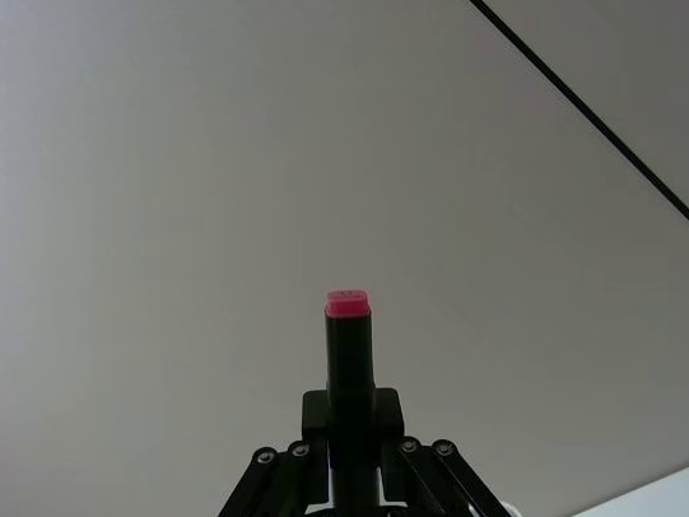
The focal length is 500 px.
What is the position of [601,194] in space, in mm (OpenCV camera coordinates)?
(150, -37, 292)

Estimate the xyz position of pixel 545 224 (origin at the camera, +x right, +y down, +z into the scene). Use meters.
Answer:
(0.124, -0.021, 0.309)

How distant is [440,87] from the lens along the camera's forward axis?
0.30 meters

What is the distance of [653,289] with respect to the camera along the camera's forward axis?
305mm

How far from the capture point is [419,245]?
13.38 inches

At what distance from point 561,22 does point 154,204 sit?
0.999 ft

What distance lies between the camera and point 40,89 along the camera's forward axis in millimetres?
382

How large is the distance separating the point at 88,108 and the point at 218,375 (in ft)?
0.80

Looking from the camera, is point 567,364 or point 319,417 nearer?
point 319,417

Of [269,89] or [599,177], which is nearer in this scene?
[599,177]

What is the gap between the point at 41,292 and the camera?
47.3cm

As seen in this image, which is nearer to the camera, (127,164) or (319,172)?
(319,172)

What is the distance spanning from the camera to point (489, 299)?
0.34 metres

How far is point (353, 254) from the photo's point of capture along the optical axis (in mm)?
358

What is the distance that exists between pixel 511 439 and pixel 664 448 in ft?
0.33

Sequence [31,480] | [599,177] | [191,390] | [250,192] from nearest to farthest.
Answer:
[599,177] → [250,192] → [191,390] → [31,480]

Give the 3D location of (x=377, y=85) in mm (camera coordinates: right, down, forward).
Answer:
(20, -106, 307)

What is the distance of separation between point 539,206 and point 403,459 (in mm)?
211

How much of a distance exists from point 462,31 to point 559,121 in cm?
7.5

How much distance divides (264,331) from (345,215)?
128 millimetres

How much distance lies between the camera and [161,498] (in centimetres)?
54.5

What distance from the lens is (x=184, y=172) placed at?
0.37m

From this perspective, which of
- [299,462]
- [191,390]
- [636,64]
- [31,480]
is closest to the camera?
[299,462]
